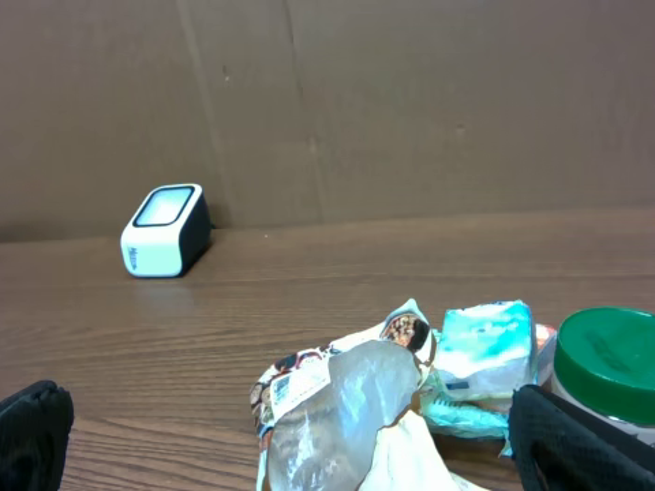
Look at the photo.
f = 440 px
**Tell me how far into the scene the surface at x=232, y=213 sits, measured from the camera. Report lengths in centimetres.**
68.4 cm

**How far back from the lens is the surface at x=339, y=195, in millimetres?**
632 mm

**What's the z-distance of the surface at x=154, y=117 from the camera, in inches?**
25.2 in

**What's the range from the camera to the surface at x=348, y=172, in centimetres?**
61.3 cm

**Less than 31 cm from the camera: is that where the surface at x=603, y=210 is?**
no

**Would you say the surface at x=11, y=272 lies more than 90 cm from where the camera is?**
no

